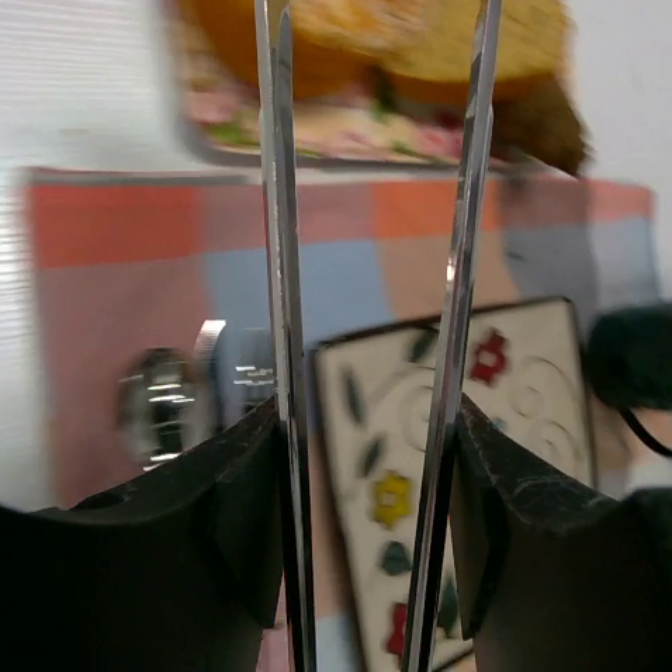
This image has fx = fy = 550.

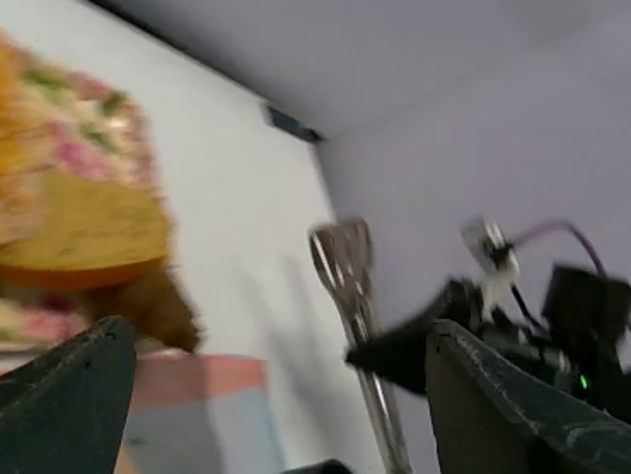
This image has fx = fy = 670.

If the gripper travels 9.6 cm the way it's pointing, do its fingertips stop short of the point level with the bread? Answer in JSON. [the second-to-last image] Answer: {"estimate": true}
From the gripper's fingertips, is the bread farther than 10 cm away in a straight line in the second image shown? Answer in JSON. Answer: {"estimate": true}
